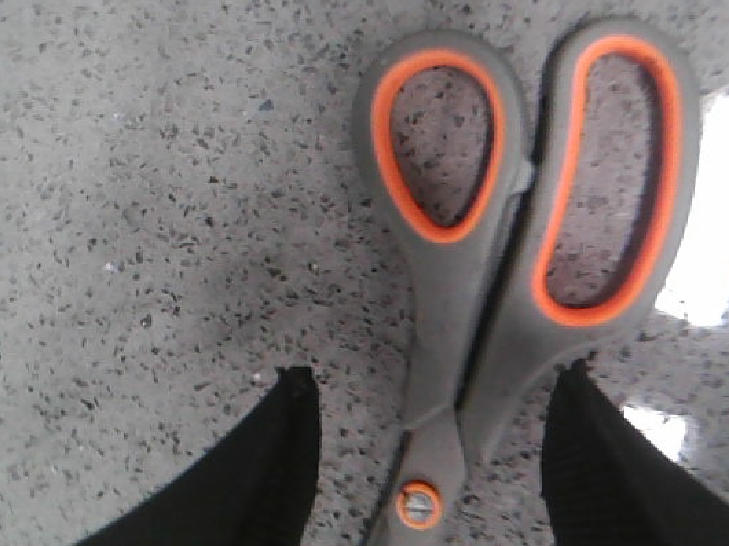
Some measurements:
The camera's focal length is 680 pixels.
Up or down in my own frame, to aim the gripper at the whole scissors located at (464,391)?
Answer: Shift down.
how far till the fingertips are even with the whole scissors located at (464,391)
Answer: 1.5 in more.
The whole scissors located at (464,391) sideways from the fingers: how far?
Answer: Looks like 0.3 in right.
